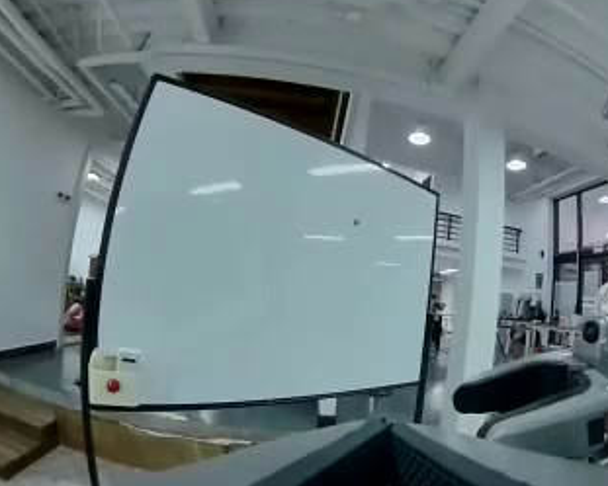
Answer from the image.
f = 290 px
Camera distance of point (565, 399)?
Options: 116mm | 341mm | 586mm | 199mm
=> 116mm
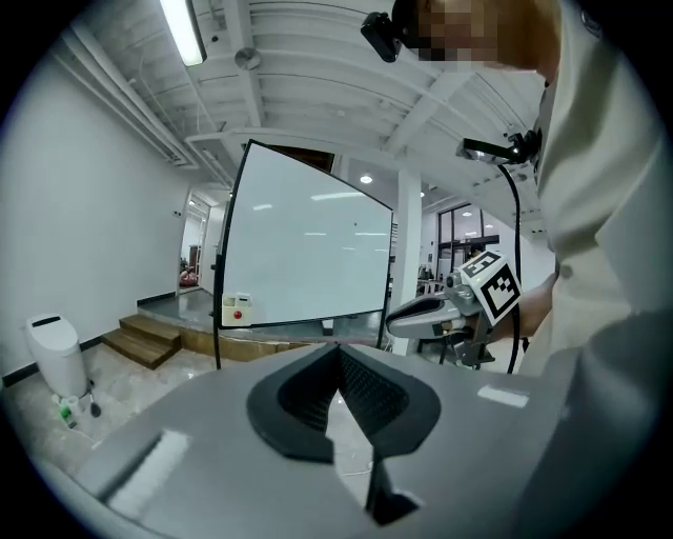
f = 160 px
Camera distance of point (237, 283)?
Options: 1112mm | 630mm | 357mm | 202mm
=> 630mm
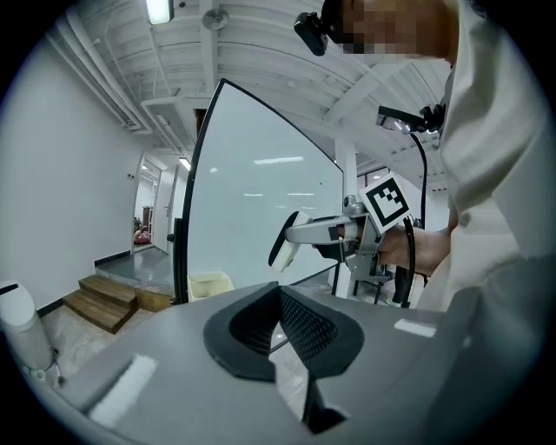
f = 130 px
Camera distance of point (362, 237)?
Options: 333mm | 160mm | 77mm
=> 160mm
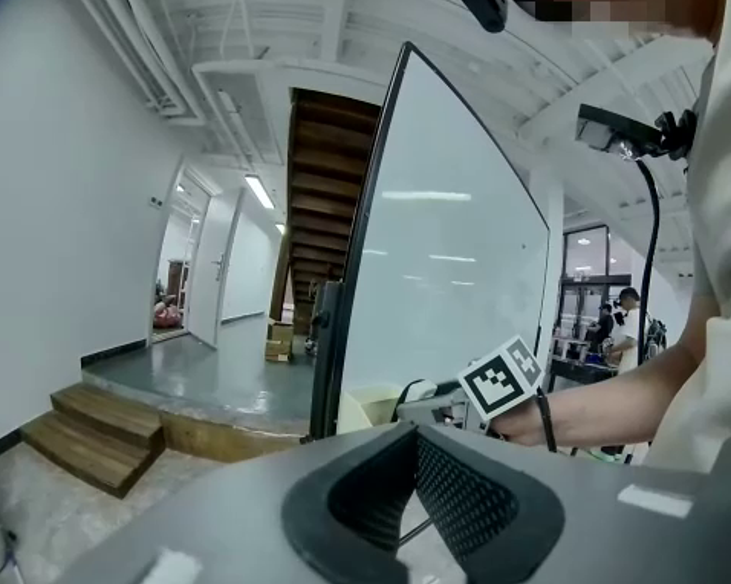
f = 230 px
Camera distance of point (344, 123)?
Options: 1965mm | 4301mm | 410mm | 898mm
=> 1965mm
